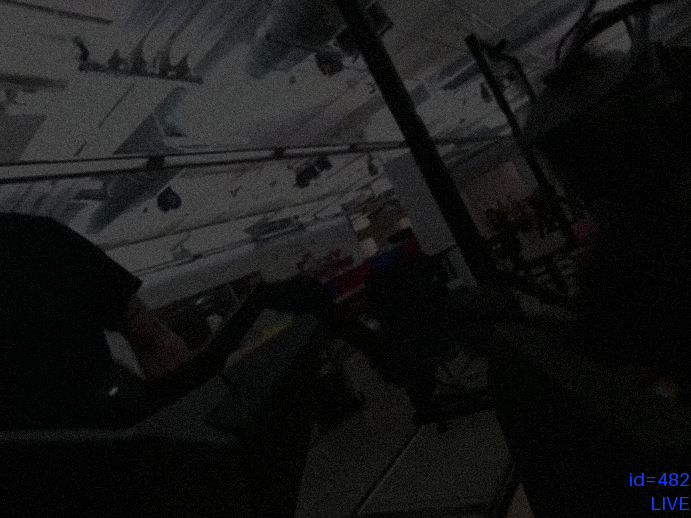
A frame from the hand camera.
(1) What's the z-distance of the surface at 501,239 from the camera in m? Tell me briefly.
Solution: Somewhere near 2.05 m.
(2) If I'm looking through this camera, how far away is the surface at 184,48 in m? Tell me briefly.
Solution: I'd estimate 2.62 m.
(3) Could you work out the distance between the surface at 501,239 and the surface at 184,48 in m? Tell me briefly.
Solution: The distance is about 2.01 m.
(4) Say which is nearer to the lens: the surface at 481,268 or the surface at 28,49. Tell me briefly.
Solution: The surface at 481,268, it seems.
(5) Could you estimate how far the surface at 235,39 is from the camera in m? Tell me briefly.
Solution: 2.83 m or so.
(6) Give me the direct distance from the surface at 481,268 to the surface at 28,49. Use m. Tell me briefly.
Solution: The distance is about 3.04 m.
